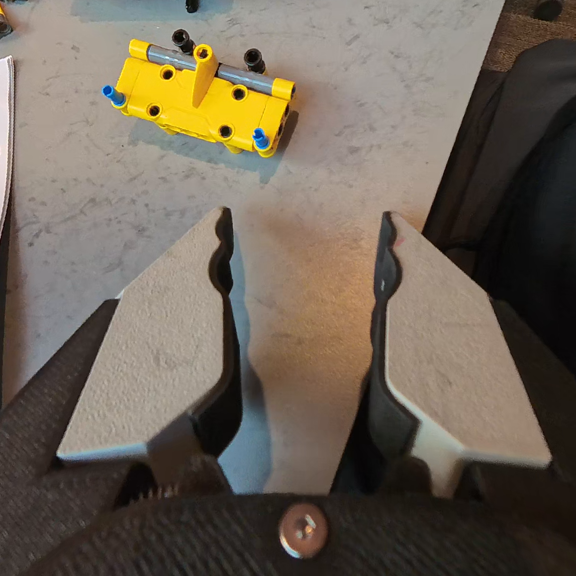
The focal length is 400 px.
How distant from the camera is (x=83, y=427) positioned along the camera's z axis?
7.0cm

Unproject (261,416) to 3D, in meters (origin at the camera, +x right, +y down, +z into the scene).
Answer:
(-0.008, 0.043, 0.144)

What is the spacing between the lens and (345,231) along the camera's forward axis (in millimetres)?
155

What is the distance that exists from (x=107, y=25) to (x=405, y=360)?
8.86 inches

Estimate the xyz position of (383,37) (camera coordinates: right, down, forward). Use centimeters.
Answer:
(4.5, -11.8, 17.5)

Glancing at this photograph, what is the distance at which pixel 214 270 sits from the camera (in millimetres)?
103

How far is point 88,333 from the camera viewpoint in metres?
0.087

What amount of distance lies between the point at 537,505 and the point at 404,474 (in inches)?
0.72

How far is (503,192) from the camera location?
0.228m

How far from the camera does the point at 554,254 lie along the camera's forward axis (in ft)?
0.529

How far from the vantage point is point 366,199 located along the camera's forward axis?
15.7 cm

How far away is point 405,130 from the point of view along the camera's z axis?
0.162 m

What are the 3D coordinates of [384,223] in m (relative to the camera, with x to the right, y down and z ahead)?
(0.031, -0.021, 0.122)

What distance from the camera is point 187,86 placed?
0.520 ft

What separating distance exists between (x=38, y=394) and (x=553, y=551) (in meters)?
0.081
